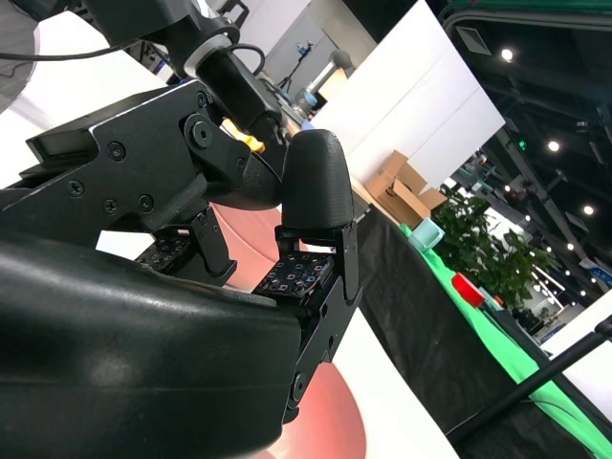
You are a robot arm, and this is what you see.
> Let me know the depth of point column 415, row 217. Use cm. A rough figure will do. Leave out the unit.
239
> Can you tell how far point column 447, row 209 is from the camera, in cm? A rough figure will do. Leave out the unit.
418
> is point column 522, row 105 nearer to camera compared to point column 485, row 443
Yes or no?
No
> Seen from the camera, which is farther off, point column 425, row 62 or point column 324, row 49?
point column 324, row 49
